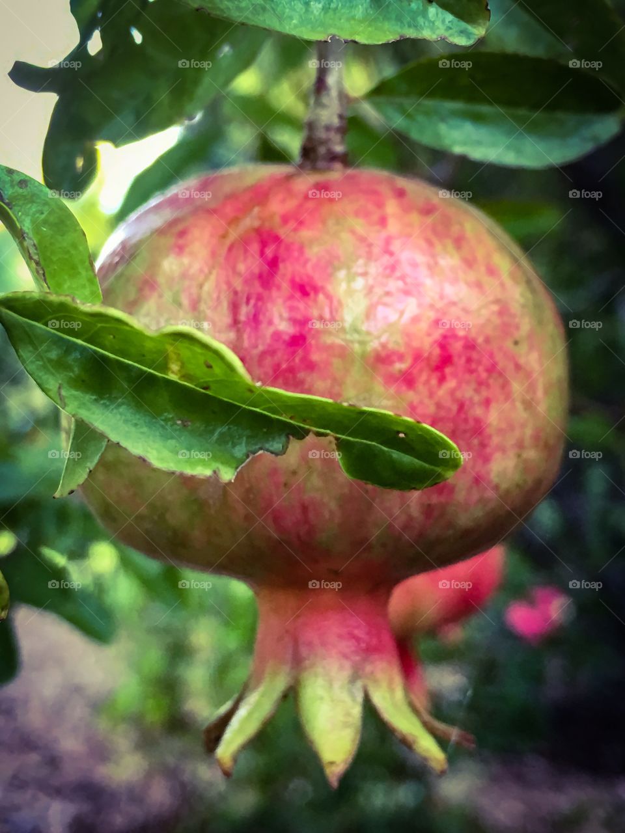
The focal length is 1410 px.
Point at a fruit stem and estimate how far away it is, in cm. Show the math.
Location: (327, 112)
Edge pixels: (321, 170), (332, 38)
Size in the image = sqrt((332 - 321)^2 + (170 - 38)^2) = 132 px
Actual size ≈ 2.5 cm
Distance from the camera = focal length * actual size / size in the image = 1410 * 2.5 / 132 = 26.7 cm
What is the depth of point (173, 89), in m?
0.321
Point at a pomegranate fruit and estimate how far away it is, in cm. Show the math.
Location: (359, 345)
Edge pixels: (330, 778), (351, 170)
Size in the image = sqrt((351 - 330)^2 + (778 - 170)^2) = 608 px
Actual size ≈ 10.6 cm
Distance from the camera = focal length * actual size / size in the image = 1410 * 10.6 / 608 = 24.6 cm
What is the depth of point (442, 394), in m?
0.237
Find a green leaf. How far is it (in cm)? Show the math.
Location: (523, 217)
Edge pixels: (475, 203), (559, 222)
Size in the image = sqrt((559 - 475)^2 + (222 - 203)^2) = 86 px
Actual size ≈ 2.1 cm
Distance from the camera = focal length * actual size / size in the image = 1410 * 2.1 / 86 = 34.4 cm
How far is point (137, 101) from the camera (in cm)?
31.7
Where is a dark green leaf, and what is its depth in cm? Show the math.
Location: (135, 80)
Edge pixels: (45, 142), (250, 27)
Size in the image = sqrt((250 - 45)^2 + (142 - 27)^2) = 235 px
Actual size ≈ 5.3 cm
Distance from the camera = focal length * actual size / size in the image = 1410 * 5.3 / 235 = 31.8 cm
